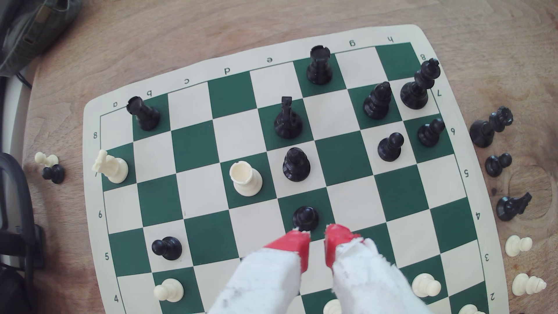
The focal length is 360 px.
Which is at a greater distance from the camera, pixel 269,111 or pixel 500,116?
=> pixel 269,111
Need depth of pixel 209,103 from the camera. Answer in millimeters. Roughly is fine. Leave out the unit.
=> 288
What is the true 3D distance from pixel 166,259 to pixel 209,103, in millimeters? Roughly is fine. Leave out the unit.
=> 132
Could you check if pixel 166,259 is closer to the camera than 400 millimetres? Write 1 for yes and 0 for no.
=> 1
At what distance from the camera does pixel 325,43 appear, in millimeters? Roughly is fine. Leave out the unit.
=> 300
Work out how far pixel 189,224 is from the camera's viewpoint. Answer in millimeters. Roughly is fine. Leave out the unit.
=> 263
